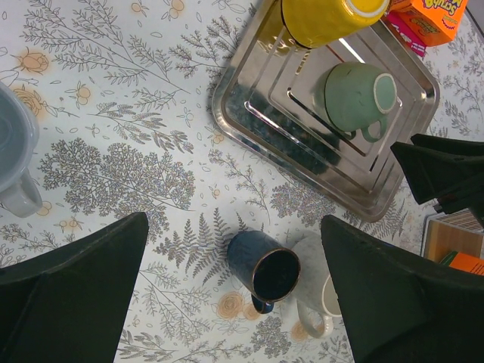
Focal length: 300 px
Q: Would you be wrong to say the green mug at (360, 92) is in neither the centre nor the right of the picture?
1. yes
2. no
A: 1
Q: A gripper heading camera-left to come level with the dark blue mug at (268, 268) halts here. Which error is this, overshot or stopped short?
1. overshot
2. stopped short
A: 1
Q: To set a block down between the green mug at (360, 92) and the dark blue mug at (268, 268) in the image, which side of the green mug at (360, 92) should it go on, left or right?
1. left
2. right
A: 1
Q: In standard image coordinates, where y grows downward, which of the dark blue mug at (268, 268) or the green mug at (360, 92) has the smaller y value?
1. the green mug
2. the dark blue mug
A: 1
